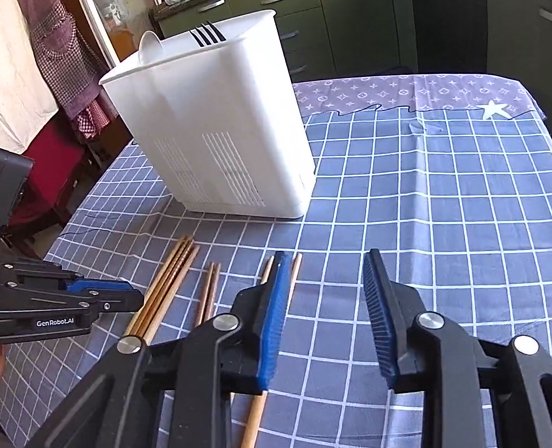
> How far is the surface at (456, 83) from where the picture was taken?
About 32.5cm
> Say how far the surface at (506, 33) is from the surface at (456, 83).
About 61.8cm
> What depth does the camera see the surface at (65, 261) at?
About 34.6cm
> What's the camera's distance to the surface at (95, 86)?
About 109.3cm
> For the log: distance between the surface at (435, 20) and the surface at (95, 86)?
About 145.1cm
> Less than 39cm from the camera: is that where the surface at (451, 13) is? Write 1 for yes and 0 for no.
0
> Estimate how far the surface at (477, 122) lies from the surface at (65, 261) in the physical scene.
About 51.0cm
